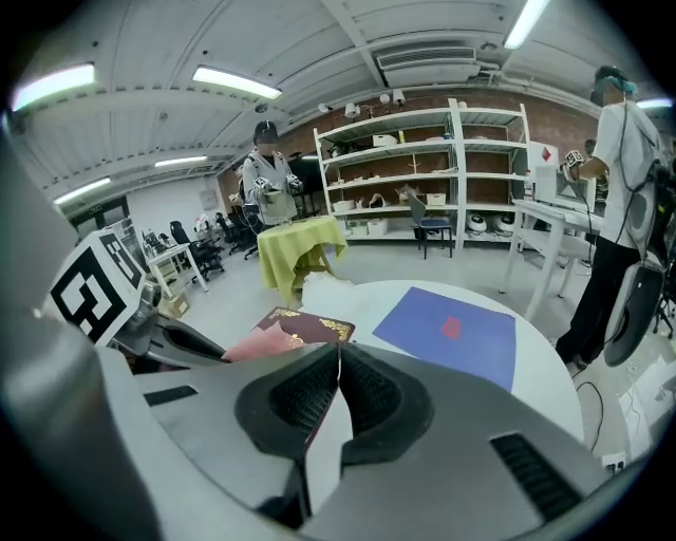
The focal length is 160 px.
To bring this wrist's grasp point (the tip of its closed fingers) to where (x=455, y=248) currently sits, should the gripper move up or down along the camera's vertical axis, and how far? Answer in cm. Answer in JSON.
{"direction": "up", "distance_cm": 26.9}

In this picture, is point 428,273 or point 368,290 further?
point 428,273

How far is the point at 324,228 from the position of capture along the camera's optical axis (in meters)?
1.001

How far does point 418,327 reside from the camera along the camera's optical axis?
0.233 metres

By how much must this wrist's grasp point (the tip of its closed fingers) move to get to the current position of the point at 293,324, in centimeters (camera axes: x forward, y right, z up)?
(11.7, -6.2, -3.7)

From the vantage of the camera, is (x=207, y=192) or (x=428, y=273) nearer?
(x=428, y=273)

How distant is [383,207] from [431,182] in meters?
0.955

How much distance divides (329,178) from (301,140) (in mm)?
1063

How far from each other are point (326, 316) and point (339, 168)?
302.9 cm

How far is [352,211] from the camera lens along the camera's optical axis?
242.1cm

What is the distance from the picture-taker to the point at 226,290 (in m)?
1.906

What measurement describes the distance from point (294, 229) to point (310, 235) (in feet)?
0.362

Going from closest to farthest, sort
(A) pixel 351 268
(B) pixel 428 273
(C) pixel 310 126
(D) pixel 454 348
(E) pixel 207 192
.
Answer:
(D) pixel 454 348, (B) pixel 428 273, (A) pixel 351 268, (C) pixel 310 126, (E) pixel 207 192

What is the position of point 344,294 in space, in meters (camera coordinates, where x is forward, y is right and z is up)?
(0.310, 0.010, -0.058)

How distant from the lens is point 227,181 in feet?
13.519

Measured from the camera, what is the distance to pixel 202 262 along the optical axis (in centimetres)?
236.9

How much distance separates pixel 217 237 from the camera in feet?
11.372

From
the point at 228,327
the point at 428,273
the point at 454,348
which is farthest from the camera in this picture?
the point at 428,273

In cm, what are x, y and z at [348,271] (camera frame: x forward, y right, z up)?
(187.6, 9.9, -7.7)

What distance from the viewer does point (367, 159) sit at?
229.6 cm

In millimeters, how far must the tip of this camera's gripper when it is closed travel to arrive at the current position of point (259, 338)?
114

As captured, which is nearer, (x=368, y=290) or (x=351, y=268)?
(x=368, y=290)

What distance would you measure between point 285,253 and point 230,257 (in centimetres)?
329.5

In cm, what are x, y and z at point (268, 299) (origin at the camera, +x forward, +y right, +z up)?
(158.8, -74.8, -37.1)

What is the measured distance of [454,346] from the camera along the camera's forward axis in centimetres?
18.5

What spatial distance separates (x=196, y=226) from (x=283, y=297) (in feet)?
11.927

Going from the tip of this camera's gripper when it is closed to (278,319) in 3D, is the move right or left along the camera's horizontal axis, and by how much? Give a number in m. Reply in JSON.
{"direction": "left", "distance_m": 0.092}
